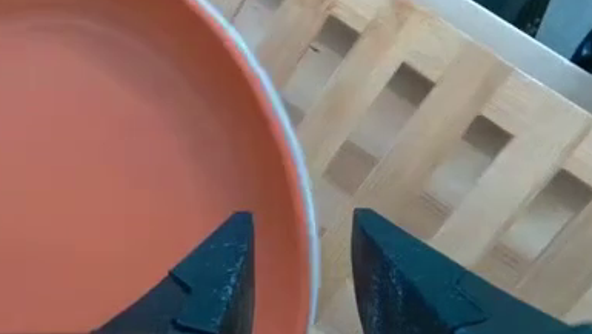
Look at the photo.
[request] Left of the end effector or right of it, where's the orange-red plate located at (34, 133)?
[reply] Left.
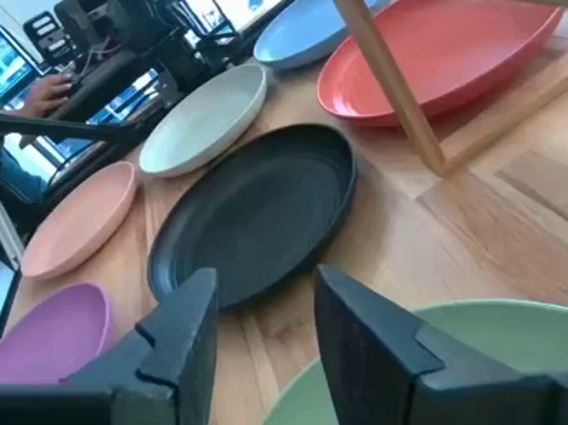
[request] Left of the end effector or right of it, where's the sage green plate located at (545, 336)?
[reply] Right.
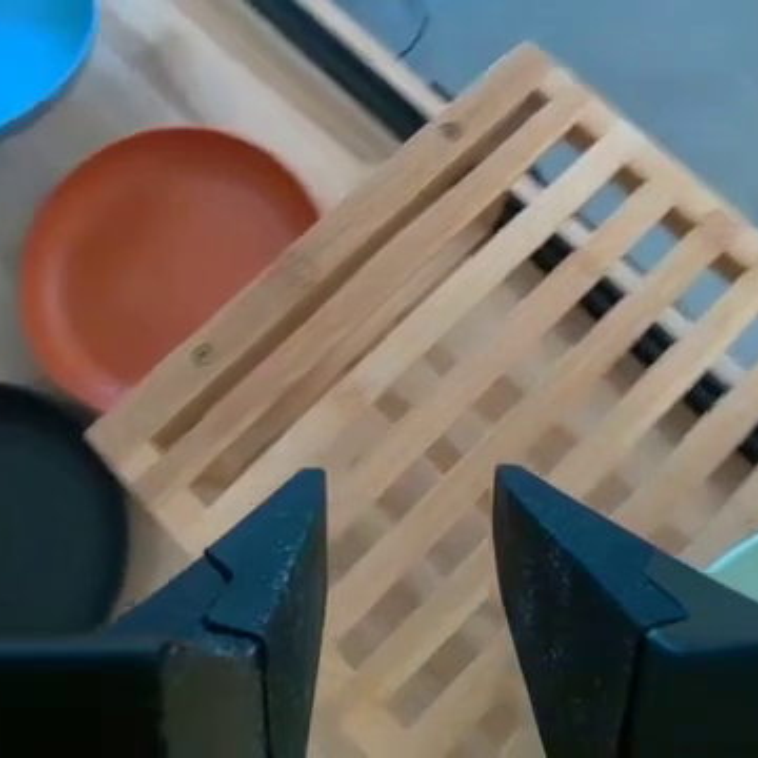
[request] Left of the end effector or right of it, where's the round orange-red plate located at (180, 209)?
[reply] Left.
